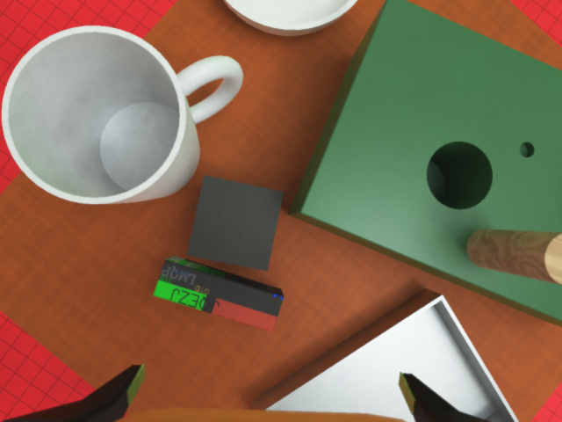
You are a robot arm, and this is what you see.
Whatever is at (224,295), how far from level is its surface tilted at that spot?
~0 deg.
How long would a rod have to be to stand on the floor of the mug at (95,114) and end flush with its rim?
~0.074 metres.
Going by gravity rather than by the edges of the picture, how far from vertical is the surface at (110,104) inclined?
~6 deg.
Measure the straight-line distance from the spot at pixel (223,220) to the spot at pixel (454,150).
~0.123 metres.
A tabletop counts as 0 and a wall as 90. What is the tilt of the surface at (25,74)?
~88 deg.
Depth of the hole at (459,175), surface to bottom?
~0.045 metres.
